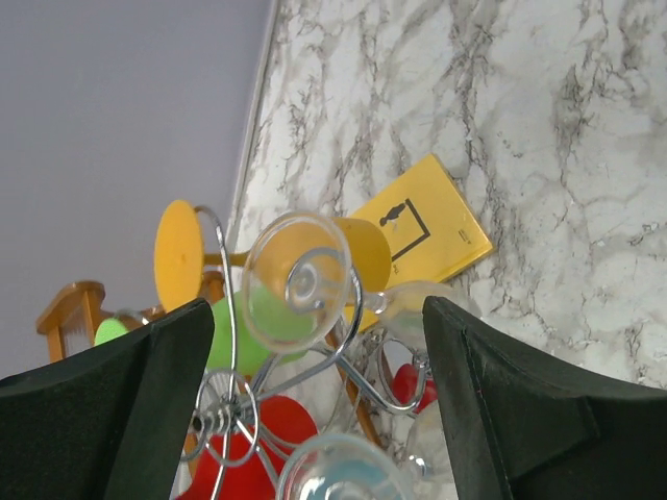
<question>Please say distance from gripper finger tip until the yellow book. Use inches. A rough figure will do. Number only.</question>
<answer>15</answer>
